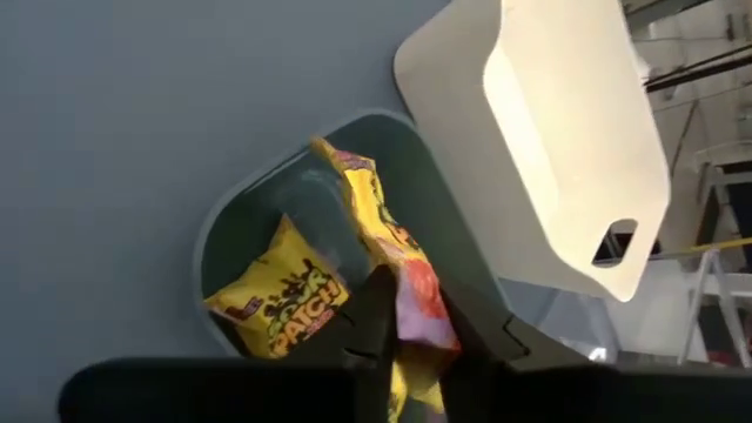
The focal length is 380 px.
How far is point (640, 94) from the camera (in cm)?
26.1
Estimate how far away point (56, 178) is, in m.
0.127
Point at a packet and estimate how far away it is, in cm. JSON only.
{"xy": [283, 300], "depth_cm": 12.9}
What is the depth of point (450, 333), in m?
0.080
